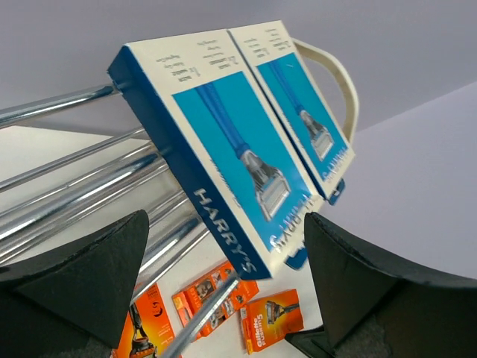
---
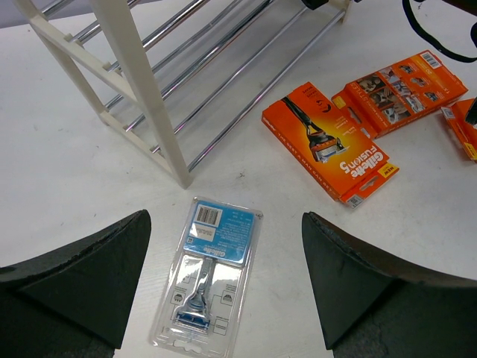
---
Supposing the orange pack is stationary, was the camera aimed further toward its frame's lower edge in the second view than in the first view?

Yes

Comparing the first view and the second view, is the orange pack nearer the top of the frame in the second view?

Yes

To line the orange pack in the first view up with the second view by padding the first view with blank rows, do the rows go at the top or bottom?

Bottom

